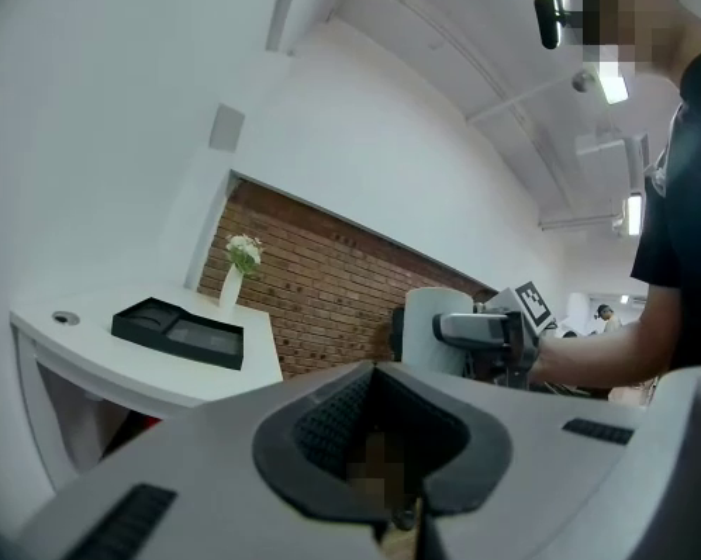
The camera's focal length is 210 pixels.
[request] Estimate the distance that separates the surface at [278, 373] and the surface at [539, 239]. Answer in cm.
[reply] 367.7
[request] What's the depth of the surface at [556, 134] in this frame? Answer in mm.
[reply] 1360
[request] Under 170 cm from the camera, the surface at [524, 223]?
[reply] no
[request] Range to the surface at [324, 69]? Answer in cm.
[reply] 105.8
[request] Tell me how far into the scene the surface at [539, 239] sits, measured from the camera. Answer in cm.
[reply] 244.6
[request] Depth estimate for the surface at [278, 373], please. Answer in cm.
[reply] 48.4
